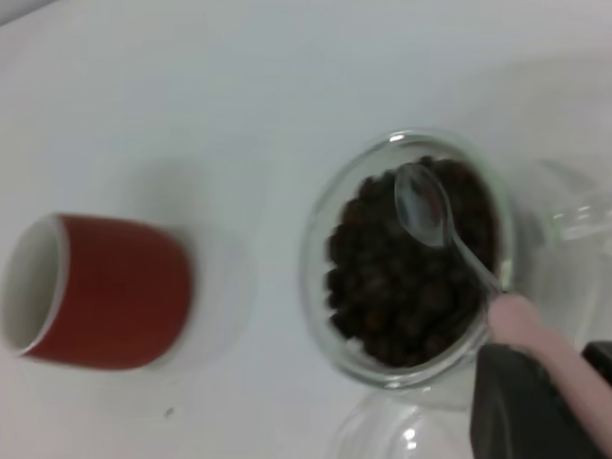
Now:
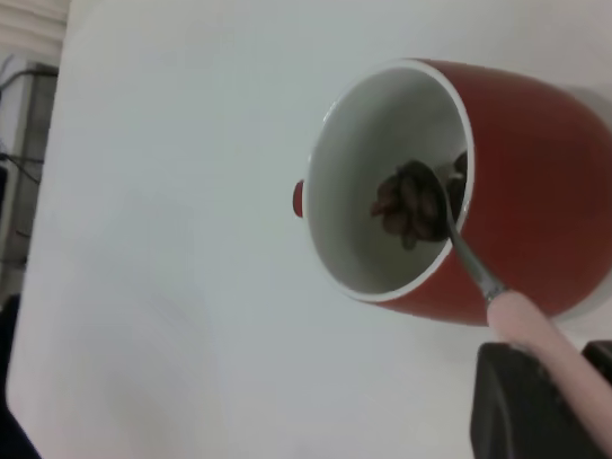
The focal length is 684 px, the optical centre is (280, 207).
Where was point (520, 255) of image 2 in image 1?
[99, 318]
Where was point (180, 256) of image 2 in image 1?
out of view
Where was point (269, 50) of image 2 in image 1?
[34, 197]
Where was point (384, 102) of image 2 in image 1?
[44, 237]
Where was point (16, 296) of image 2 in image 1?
out of view
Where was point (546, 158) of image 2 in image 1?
[117, 266]
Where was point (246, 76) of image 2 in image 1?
[19, 215]
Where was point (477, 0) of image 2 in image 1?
[138, 173]
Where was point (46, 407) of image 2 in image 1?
out of view
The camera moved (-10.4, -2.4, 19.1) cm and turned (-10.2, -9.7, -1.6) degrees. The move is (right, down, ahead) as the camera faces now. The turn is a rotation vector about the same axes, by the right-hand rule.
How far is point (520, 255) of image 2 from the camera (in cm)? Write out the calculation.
Match in image 1: (99, 318)
Lens distortion: small
With the camera's turn undone = (99, 318) rotated by (10.2, 9.7, 1.6) degrees = (219, 190)
Disparity in x = 219 − 520 = -301 px
Pixels from centre = 219 − 280 = -61 px
Depth = (focal length × move right − pixels from centre × move ahead) / disparity = (684 × (-10.4) − (-61) × 19.1) / (-301) = (-7113.6 − (-1165.1)) / (-301) = -5948.5 / (-301) = 19.8 cm
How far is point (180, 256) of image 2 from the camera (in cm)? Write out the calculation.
Match in image 1: out of view, so can't triangulate
Estimated depth ≈ 50.2 cm
